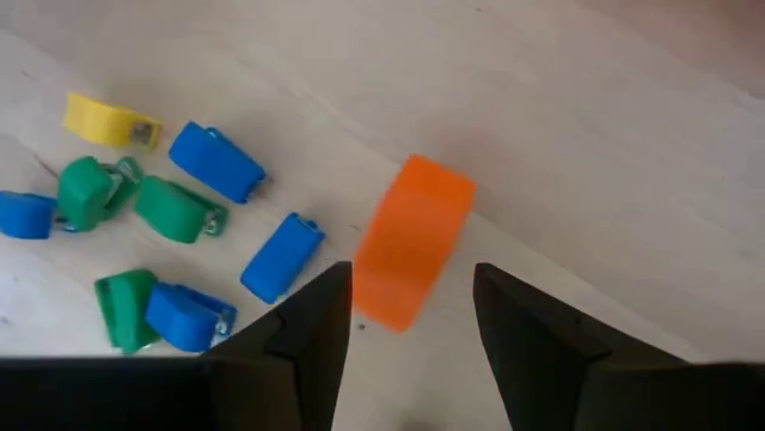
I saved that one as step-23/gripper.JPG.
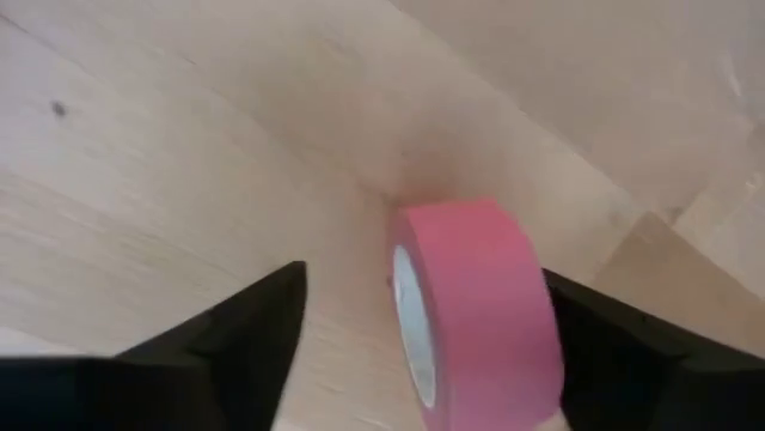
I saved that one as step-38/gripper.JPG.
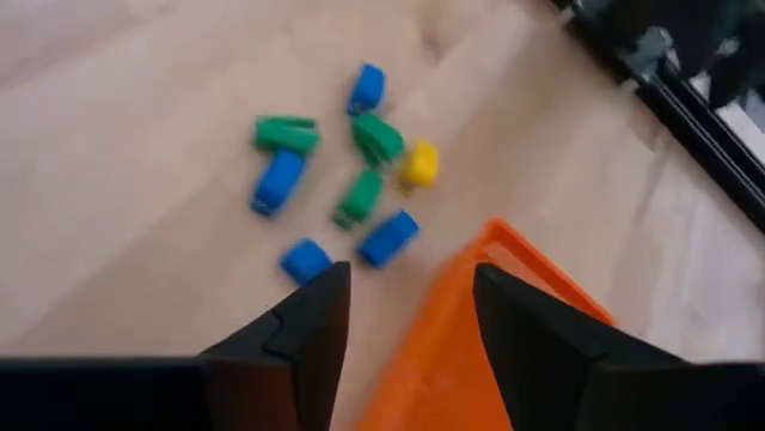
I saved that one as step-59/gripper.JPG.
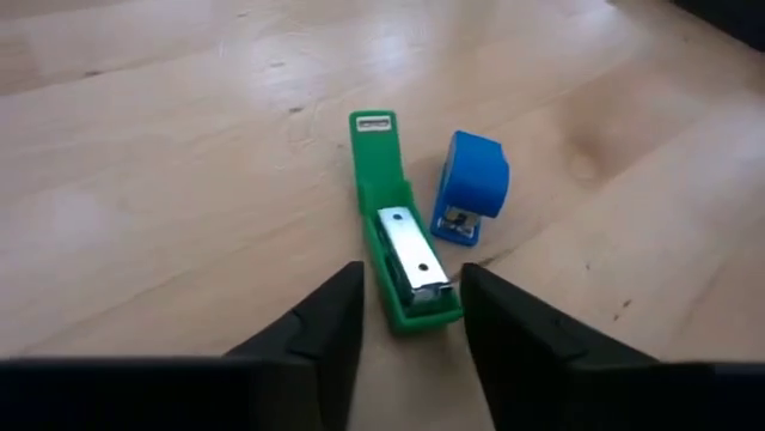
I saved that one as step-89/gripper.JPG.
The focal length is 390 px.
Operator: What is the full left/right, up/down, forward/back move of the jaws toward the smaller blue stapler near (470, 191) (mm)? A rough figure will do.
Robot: right: 16 millimeters, then up: 23 millimeters, then forward: 13 millimeters
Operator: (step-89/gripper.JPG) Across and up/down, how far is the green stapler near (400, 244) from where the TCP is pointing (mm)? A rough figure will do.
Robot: left: 5 millimeters, then up: 10 millimeters
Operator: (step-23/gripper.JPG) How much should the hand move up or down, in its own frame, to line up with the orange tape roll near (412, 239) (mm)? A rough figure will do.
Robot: up: 11 millimeters
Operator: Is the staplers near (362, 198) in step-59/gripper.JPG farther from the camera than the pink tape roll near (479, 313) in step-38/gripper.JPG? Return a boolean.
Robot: true
